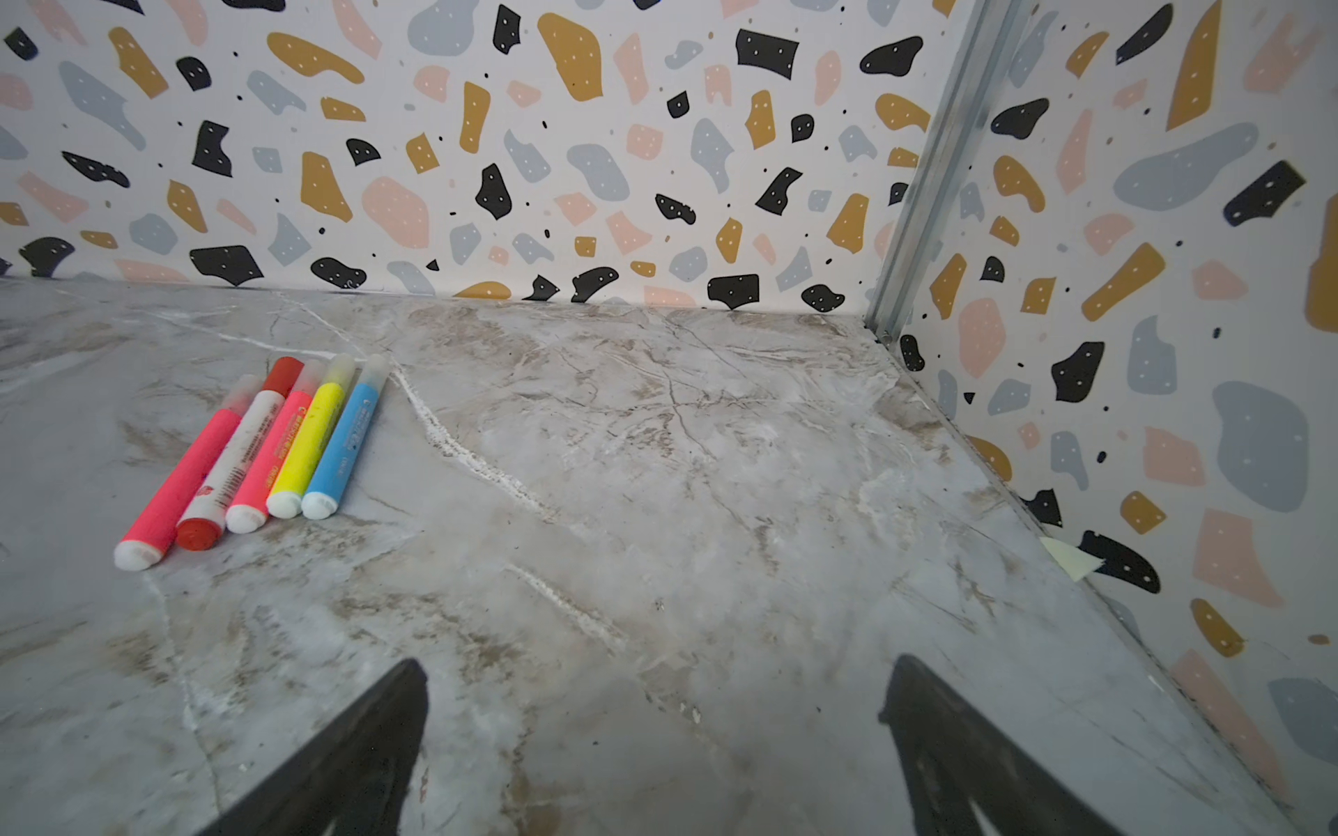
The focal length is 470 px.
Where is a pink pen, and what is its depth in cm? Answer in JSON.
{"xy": [150, 535], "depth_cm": 21.2}
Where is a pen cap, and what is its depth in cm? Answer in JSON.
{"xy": [286, 370], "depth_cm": 31.1}
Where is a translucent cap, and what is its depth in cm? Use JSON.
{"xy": [341, 367], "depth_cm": 32.2}
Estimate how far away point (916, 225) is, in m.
0.456
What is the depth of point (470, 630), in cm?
20.4
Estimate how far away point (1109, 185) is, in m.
0.309
